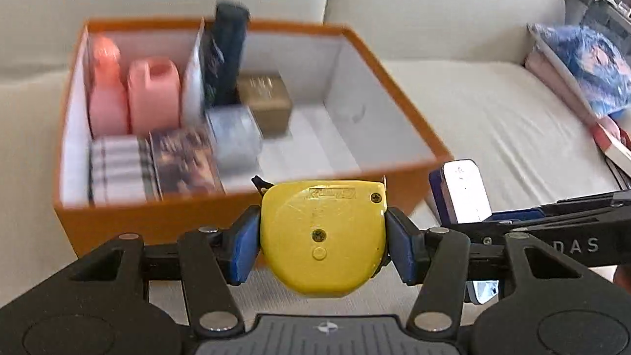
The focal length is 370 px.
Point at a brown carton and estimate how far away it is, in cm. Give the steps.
Pixel: (266, 99)
Endpoints: (254, 74), (282, 135)
Apparent size = sqrt((282 - 254)**2 + (135 - 74)**2) = 67 px
Actual size ~ 7.3 cm
Distance from the camera = focal length * actual size / apparent size = 370 * 7.3 / 67 = 40.3 cm
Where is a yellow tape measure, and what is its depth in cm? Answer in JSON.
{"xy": [322, 233], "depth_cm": 12.0}
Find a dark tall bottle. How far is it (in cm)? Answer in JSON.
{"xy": [227, 45], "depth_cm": 32.1}
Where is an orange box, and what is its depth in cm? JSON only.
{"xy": [139, 221], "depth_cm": 17.8}
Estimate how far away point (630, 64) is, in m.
0.946
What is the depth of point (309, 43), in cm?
39.8
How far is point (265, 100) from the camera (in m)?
0.367
